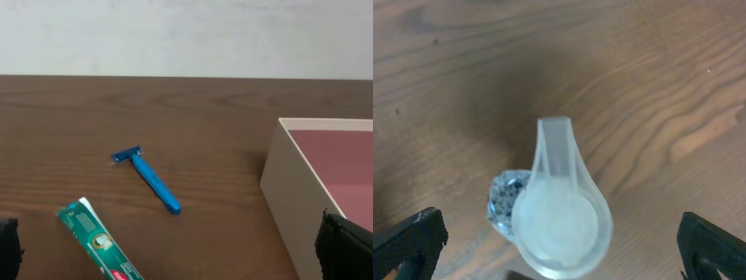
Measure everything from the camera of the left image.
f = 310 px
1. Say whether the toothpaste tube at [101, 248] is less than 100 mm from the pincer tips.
no
